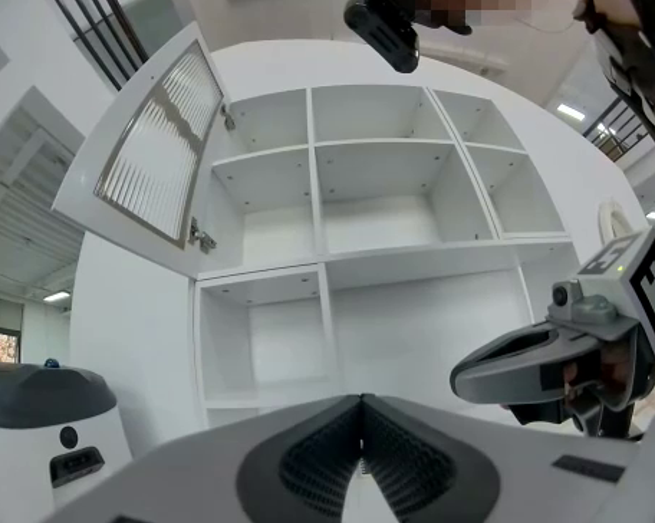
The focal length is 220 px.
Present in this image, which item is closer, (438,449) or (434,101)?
(438,449)

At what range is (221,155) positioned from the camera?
1.985 feet

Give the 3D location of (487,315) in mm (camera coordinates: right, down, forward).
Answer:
(532, 168, 590)

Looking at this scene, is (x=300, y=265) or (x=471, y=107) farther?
(x=471, y=107)

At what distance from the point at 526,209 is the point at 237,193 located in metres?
0.938

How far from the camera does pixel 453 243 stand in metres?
0.422

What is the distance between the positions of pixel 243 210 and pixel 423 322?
71.0 centimetres

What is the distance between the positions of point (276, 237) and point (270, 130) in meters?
0.438

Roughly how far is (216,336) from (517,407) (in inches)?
20.95

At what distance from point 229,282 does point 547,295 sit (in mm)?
916

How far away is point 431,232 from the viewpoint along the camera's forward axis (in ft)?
2.271

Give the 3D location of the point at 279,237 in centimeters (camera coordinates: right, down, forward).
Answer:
(-16.0, -8.0, 72.8)

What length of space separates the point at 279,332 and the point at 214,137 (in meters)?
0.605

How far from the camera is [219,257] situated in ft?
1.810

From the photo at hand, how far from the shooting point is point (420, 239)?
27.01 inches

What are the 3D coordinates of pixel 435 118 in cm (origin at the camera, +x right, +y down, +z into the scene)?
(33.1, -47.4, 59.6)

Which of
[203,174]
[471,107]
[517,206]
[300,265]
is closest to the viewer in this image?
[300,265]

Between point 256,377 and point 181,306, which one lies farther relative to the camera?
point 181,306

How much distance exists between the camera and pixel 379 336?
0.606 meters

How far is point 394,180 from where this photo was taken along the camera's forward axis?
2.206 ft

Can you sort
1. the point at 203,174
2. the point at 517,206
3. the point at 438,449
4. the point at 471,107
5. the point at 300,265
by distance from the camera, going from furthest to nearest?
the point at 471,107 > the point at 517,206 > the point at 203,174 > the point at 300,265 > the point at 438,449

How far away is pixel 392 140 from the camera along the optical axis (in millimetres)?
531

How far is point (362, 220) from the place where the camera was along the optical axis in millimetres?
725
